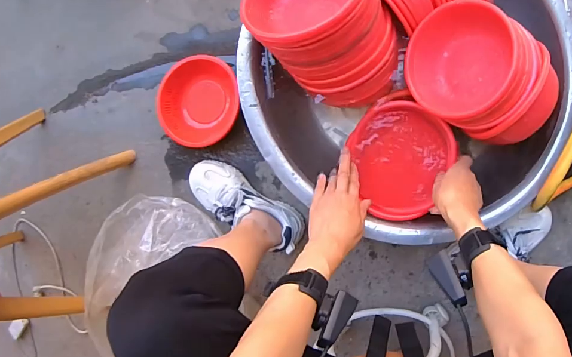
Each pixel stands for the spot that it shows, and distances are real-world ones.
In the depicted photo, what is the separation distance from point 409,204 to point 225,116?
37.7cm

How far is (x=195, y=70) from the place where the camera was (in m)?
0.685

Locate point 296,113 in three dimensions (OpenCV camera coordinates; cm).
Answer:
(1.4, -10.1, 56.8)

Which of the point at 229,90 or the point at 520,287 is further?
the point at 229,90

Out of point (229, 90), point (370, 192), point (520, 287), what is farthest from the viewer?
point (229, 90)

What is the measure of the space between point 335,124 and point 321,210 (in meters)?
0.202

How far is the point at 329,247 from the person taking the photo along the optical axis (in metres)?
0.450

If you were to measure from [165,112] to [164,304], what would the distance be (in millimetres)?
476

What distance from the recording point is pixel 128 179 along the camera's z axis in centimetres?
79.3

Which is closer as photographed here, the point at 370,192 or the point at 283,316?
the point at 283,316

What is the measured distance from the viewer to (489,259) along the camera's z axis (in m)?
0.329

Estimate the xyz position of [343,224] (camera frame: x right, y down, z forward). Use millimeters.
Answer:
(78, 62, 488)

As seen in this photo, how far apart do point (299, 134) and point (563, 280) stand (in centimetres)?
44.6

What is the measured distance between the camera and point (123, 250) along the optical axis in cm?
73.2

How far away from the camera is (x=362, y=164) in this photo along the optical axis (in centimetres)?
56.2

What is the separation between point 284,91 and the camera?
565mm

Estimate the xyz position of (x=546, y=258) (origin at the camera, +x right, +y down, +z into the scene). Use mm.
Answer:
(550, 164, 624)

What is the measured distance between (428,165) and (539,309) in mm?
313

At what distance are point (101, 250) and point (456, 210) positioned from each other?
0.669 meters

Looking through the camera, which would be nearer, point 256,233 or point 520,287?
point 520,287

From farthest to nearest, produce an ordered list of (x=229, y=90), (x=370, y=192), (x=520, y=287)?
(x=229, y=90) → (x=370, y=192) → (x=520, y=287)

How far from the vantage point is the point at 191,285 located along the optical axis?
1.150 feet

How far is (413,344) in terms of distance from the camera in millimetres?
496
